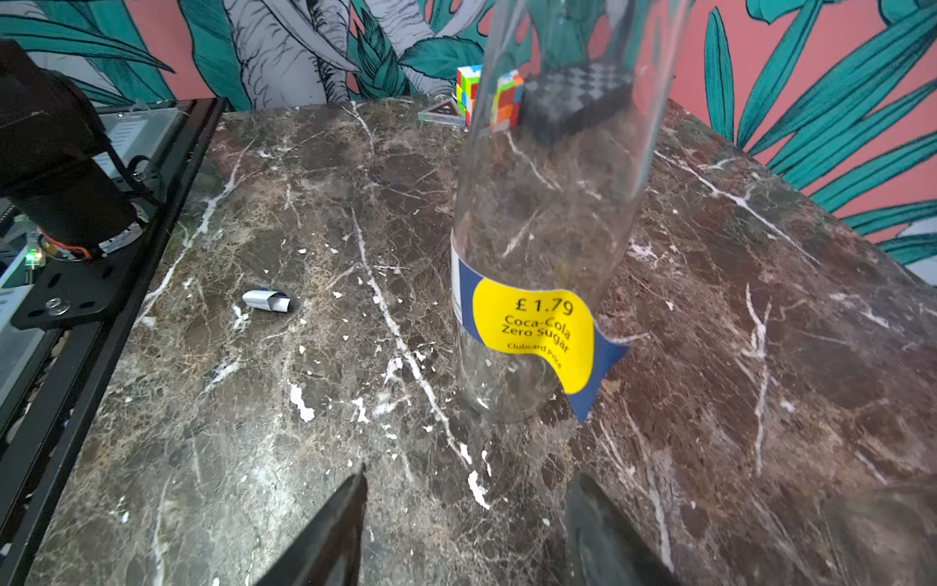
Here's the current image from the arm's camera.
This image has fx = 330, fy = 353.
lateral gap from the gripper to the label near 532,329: right: 1 in
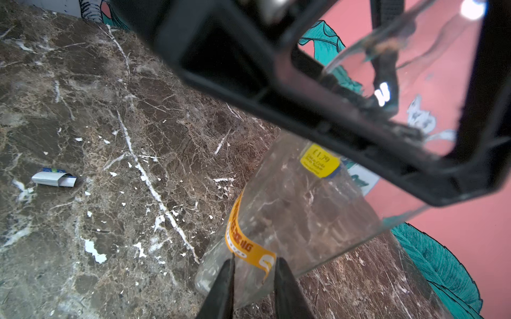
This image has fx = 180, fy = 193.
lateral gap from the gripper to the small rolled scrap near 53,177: left: 9 in
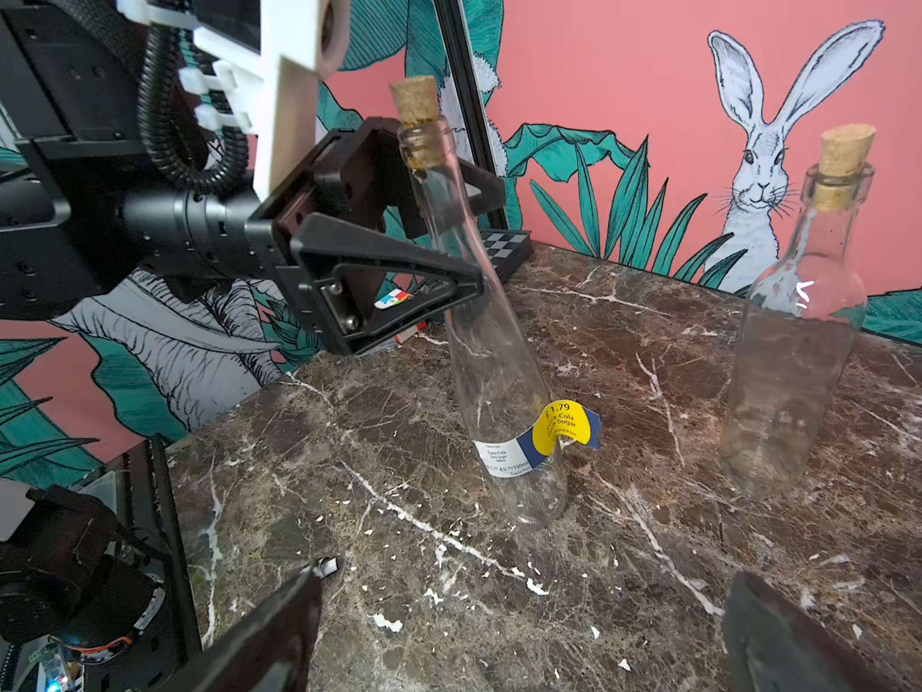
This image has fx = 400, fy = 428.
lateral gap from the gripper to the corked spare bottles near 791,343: right: 7 in
